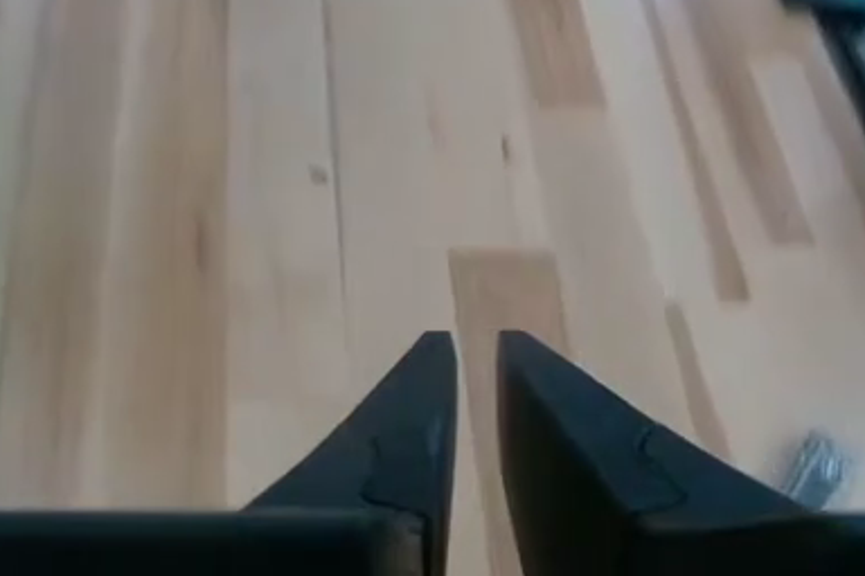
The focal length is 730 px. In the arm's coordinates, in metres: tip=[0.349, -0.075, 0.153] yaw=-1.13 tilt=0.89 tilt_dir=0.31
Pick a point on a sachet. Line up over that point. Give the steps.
Sachet: pixel (809, 469)
Spot straight below the gripper: (377, 533)
Error right in the picture ≈ 0.166 m
Error up in the picture ≈ 0.026 m
Picture right, in the arm's axes = (cos(yaw), sin(yaw)) = (cos(-1.13), sin(-1.13)) = (0.427, -0.904)
Picture up, in the arm's axes = (-sin(yaw), cos(yaw)) = (0.904, 0.427)
Move = error right * picture right + error up * picture up = 0.166 * (0.427, -0.904) + 0.026 * (0.904, 0.427) = (0.094, -0.139) m
New position = tip + move = (0.349, -0.075) + (0.094, -0.139) = (0.443, -0.214) m
Distance to move = sqrt(0.094^2 + (-0.139)^2) = 0.168 m
Lined up already (within 0.02 m)? 0.168 >= 0.02, so no
